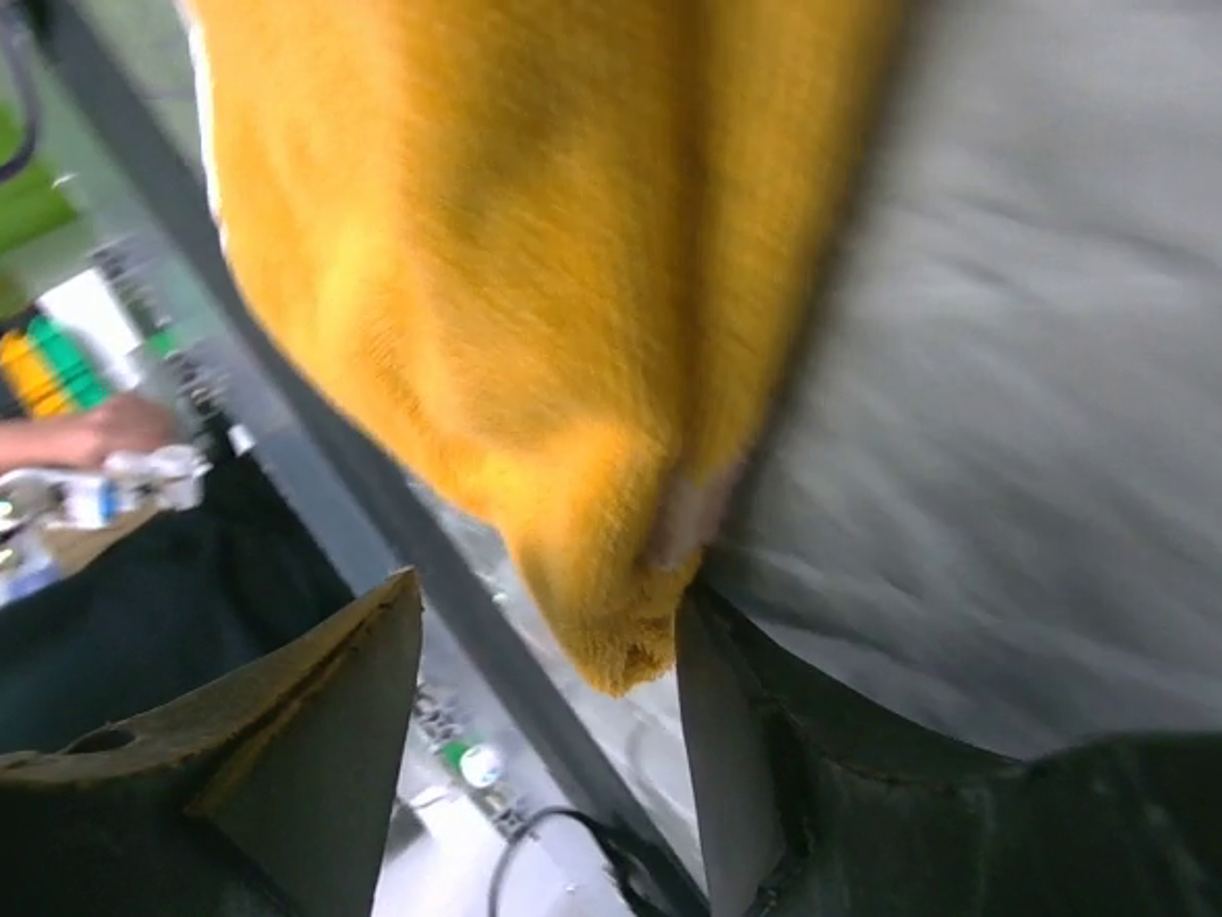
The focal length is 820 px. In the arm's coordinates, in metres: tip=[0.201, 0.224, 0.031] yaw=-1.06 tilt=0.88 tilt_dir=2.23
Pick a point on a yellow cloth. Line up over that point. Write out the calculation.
Yellow cloth: pixel (528, 227)
Where the gripper would land: (629, 532)
Error right in the picture ≈ -0.003 m
Error up in the picture ≈ 0.077 m
Picture right, in the arm's axes = (cos(yaw), sin(yaw)) = (cos(-1.06), sin(-1.06)) = (0.489, -0.872)
Picture up, in the arm's axes = (-sin(yaw), cos(yaw)) = (0.872, 0.489)
Move = error right × picture right + error up × picture up = -0.003 × (0.489, -0.872) + 0.077 × (0.872, 0.489) = (0.066, 0.040) m
Goal = tip + move = (0.201, 0.224) + (0.066, 0.040) = (0.267, 0.264) m
Length of the move = √(0.066² + 0.040²) = 0.077 m
Lined up before the move (within 0.02 m)? 0.077 ≥ 0.02, so no
